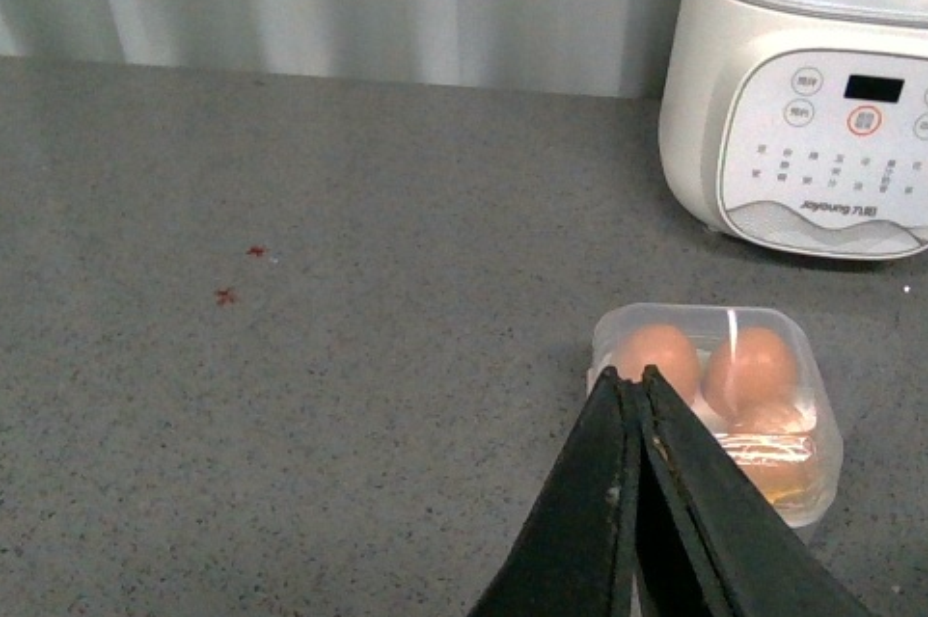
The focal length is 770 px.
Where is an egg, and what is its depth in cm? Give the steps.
Pixel: (658, 346)
Opposite edges: (622, 342), (701, 372)
Size in pixels = √((701 − 622)² + (372 − 342)²) = 85 px
Physical size ≈ 3.9 cm
Distance from the camera = focal length × physical size ÷ size in pixels = 770 × 3.9 ÷ 85 = 35.3 cm
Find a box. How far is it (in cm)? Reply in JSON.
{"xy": [784, 442], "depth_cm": 29.8}
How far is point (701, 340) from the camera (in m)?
0.36
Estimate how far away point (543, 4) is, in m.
0.69
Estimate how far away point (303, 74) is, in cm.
74.8
